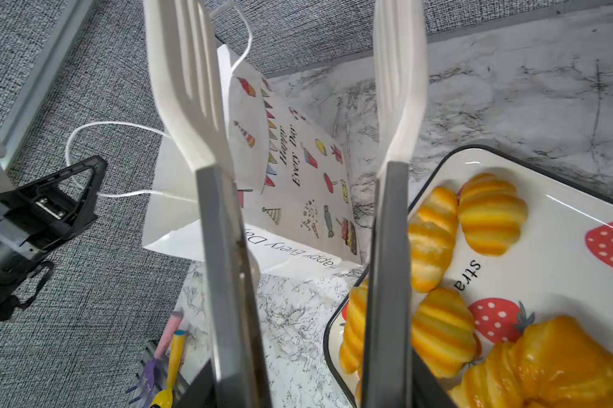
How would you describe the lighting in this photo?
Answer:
Fairly bright and even
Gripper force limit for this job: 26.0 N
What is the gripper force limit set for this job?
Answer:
The gripper force limit is 26.0 N.
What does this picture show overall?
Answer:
A gripper with two pale-tipped fingers hangs over a marble-patterned surface holding a white paper gift bag and a strawberry-decorated tray of bread-like pastries.
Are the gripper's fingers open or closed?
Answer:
Open
Would the gripper still be short of the strawberry tray seen at (x=576, y=213) after advancing 10 cm in the direction it points?
Answer:
Yes.
